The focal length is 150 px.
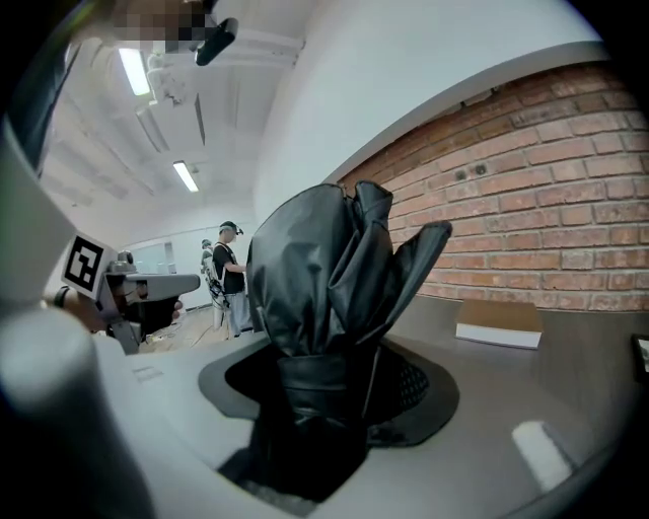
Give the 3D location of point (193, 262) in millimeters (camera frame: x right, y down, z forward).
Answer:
(-3258, 154, 3063)

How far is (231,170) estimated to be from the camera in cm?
289.4

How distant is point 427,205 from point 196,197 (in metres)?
4.762

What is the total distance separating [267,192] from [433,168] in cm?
233.4

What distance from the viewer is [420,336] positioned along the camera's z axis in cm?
35.9

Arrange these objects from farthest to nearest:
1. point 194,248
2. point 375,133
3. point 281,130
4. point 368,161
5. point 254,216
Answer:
point 254,216 > point 194,248 > point 281,130 > point 368,161 > point 375,133

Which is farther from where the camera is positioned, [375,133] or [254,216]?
[254,216]

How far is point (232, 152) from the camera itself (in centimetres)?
232.5

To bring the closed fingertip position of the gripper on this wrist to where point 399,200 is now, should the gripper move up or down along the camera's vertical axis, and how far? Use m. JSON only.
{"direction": "up", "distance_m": 0.299}

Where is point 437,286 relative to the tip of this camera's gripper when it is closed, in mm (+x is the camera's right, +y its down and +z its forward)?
(457, 70, 421)

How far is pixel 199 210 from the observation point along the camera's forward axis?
318.2 cm

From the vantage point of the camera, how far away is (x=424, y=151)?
45.6cm

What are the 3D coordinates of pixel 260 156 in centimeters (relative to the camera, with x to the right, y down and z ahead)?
(-123.4, -187.3, 245.2)

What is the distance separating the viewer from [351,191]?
2.836ft

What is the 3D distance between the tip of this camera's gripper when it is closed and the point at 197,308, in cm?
444.7

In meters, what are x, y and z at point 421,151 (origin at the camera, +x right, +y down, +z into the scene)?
(0.370, -0.404, 0.465)

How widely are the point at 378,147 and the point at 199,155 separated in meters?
3.069

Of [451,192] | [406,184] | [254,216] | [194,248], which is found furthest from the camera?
[254,216]

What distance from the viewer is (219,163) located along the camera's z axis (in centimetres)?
249.7

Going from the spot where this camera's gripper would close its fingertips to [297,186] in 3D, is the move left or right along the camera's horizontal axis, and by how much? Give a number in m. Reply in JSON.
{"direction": "left", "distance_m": 0.225}

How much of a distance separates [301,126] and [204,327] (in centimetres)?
319.0

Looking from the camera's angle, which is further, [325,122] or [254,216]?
[254,216]

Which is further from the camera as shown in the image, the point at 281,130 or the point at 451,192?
the point at 281,130

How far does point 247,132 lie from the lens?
76.58 inches

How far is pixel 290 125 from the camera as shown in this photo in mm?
1095

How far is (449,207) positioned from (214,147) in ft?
11.056

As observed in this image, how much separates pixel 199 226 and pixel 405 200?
4.413 m
